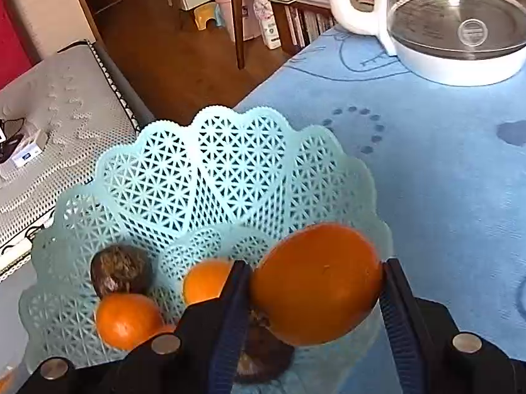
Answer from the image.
Question: What's the duller orange fruit @ (317,282)'s width?
(A) 1.3 centimeters (B) 3.7 centimeters (C) 2.2 centimeters
Answer: (B) 3.7 centimeters

Question: camera to the turquoise lattice basket distance pls
(A) 50.4 centimeters (B) 70.7 centimeters (C) 25.6 centimeters (D) 36.0 centimeters
Answer: (C) 25.6 centimeters

Question: What's the spatial distance between the duller orange fruit @ (317,282) and the turquoise lattice basket @ (230,183)?
(A) 9.1 centimeters (B) 16.6 centimeters
Answer: (B) 16.6 centimeters

